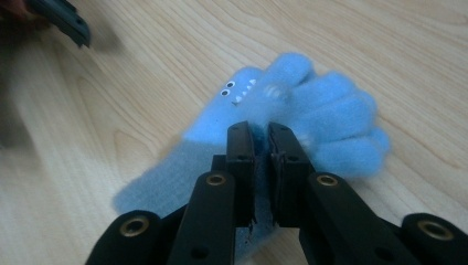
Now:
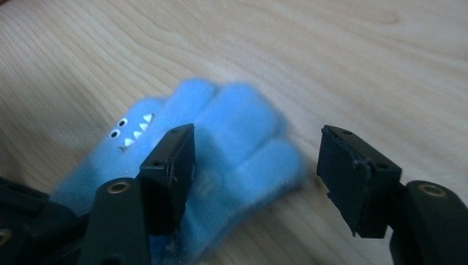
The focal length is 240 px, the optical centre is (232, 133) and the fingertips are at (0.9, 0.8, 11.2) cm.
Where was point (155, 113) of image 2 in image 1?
[257, 79]
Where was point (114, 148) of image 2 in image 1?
[227, 103]
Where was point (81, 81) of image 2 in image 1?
[174, 53]
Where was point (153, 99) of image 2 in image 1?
[253, 70]
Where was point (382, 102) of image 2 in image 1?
[453, 92]
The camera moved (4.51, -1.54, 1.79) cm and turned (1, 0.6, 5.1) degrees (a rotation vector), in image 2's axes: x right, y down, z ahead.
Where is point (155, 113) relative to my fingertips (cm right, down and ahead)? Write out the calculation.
Match in image 1: (257, 79)
Lens distortion: small
Without the rotation = (257, 79) rotated by (-1, -0.6, -5.1) degrees = (250, 82)
Disparity in x = 250 - 155 = 95 px
Pixels from centre = 250 - 232 = 18 px
Depth = (focal length · move right - pixels from centre · move ahead) / disparity = (240 · 4.51 - 18 · 1.79) / 95 = (1082.4 - 32.22) / 95 = 1050.18 / 95 = 11.1 cm
Right of the camera = (x - centre x) · depth / focal length = (155 - 232) · 11.1 / 240 = -3.6 cm
Down from the camera = (y - centre y) · depth / focal length = (113 - 133) · 11.1 / 240 = -0.9 cm
From the fingertips = (right, down, depth) - fingertips = (-3.6, -0.9, 11.1) - (0.9, 0.8, 11.2) = (-4.5, -1.7, -0.1) cm
Between the fingers? maybe
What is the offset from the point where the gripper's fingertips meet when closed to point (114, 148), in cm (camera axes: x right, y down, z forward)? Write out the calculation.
Match in image 1: (227, 103)
Lens distortion: small
Without the rotation = (227, 103) rotated by (-1, -0.6, -5.1) degrees = (222, 108)
Disparity in x = 222 - 114 = 108 px
Pixels from centre = 222 - 232 = -10 px
Depth = (focal length · move right - pixels from centre · move ahead) / disparity = (240 · 4.51 - (-10) · 1.79) / 108 = (1082.4 - (-17.9)) / 108 = 1100.3 / 108 = 10.2 cm
Right of the camera = (x - centre x) · depth / focal length = (114 - 232) · 10.2 / 240 = -5.0 cm
Down from the camera = (y - centre y) · depth / focal length = (148 - 133) · 10.2 / 240 = 0.6 cm
From the fingertips = (right, down, depth) - fingertips = (-5.0, 0.6, 10.2) - (0.9, 0.8, 11.2) = (-5.9, -0.2, -1.0) cm
Between the fingers? no
